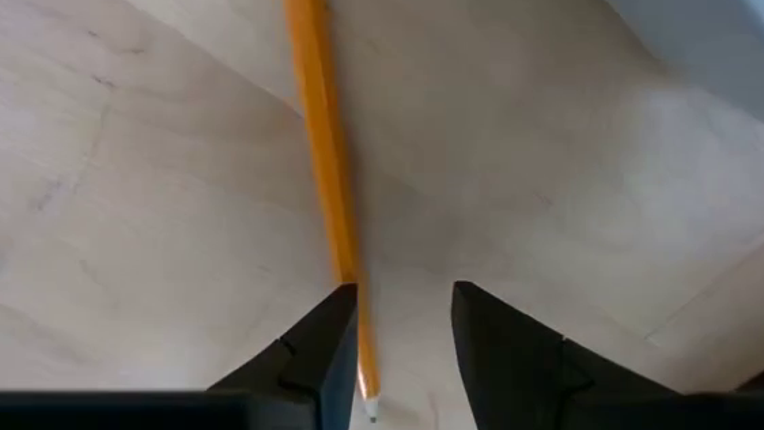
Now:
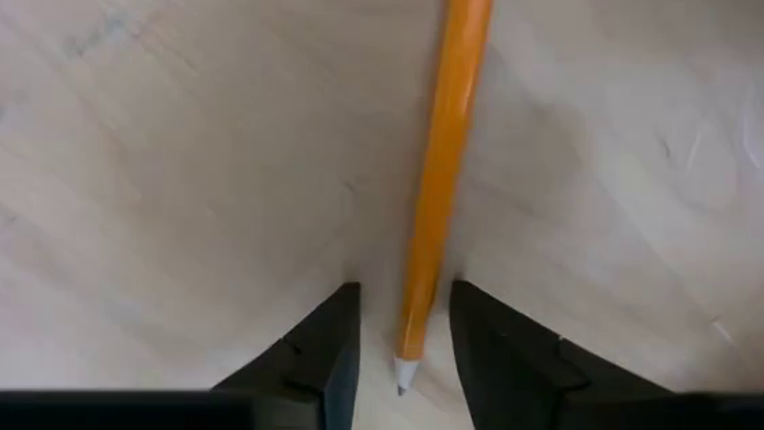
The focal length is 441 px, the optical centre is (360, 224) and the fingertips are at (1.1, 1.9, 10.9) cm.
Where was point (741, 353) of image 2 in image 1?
[686, 361]
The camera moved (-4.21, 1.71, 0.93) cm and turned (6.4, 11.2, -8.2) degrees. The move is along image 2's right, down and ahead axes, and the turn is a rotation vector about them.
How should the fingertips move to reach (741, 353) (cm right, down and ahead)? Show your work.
In image 1: (686, 361)
Lens distortion: small
Without the rotation = (686, 361) rotated by (-6.4, -11.2, 8.2) degrees = (556, 435)
Disparity in x = 556 − 741 = -185 px
Pixels from centre = 556 − 360 = 196 px
Depth = (focal length × move right − pixels from centre × move ahead) / disparity = (441 × (-4.21) − 196 × 0.93) / (-185) = (-1856.61 − 182.28) / (-185) = -2038.89 / (-185) = 11.0 cm
Right of the camera = (x − centre x) × depth / focal length = (741 − 360) × 11.0 / 441 = 9.5 cm
Down from the camera = (y − centre y) × depth / focal length = (353 − 224) × 11.0 / 441 = 3.2 cm
Offset = (right, down, depth) − fingertips = (9.5, 3.2, 11.0) − (1.1, 1.9, 10.9) = (8.4, 1.3, 0.1) cm
Between the fingers? no
